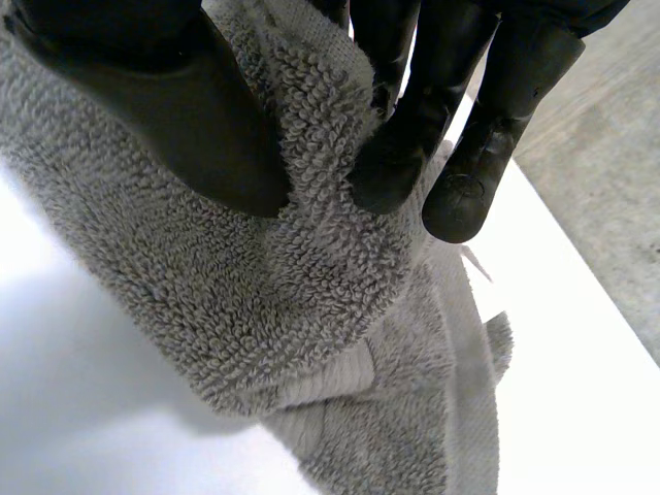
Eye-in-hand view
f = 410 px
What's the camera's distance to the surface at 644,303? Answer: About 20.3 in.
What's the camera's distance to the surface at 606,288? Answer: About 21.4 in.
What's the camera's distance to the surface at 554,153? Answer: About 22.6 in.
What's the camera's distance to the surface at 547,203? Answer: About 23.0 in.
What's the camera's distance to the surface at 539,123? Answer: About 23.0 in.
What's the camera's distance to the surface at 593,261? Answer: About 21.7 in.
